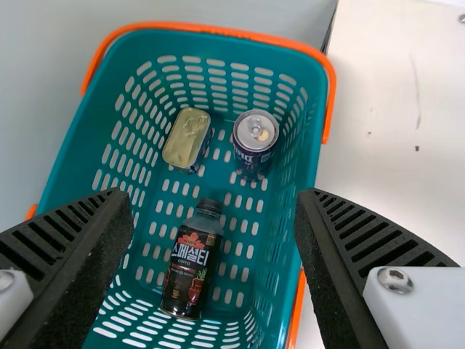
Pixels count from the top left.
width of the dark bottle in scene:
6 centimetres.
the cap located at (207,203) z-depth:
42 centimetres.
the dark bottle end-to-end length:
16 centimetres.
